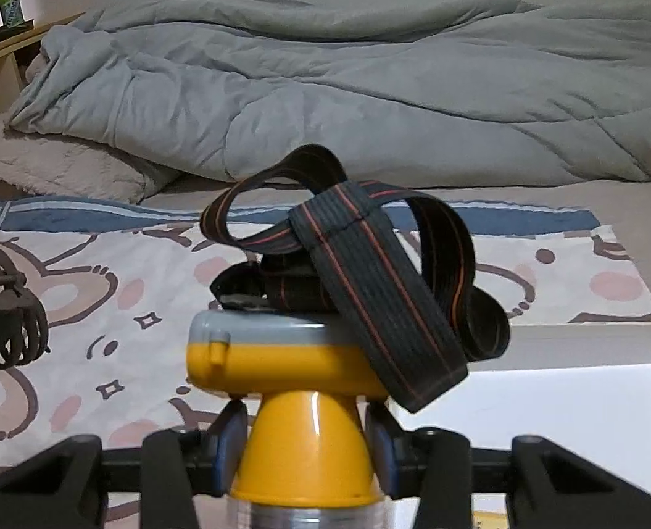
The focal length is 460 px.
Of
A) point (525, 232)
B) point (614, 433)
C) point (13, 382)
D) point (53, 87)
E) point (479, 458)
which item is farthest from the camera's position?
point (53, 87)

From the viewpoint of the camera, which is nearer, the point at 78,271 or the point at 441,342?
the point at 441,342

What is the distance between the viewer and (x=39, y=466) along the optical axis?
0.222ft

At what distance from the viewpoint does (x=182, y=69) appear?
28.31 inches

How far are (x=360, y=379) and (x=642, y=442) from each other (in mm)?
326

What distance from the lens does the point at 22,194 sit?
0.644 metres

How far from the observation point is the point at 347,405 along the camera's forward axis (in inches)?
4.57

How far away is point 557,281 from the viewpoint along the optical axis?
463 mm

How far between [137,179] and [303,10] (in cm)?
49.4

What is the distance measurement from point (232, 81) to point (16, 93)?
0.598 m

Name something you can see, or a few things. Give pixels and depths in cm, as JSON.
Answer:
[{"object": "yellow headlamp", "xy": [293, 386], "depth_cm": 11.6}, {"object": "cartoon blanket", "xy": [114, 313], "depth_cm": 48.2}]

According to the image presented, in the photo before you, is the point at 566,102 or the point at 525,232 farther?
the point at 566,102

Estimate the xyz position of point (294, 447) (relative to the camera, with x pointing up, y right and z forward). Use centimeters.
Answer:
(-4.4, -0.7, 10.5)

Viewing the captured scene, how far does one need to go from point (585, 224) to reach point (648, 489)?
382 mm

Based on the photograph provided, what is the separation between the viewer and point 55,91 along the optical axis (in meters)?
0.600

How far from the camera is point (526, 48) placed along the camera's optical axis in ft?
2.469

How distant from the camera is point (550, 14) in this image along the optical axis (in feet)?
2.660

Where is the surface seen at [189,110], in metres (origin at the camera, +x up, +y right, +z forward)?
(0.247, -0.212, 0.679)
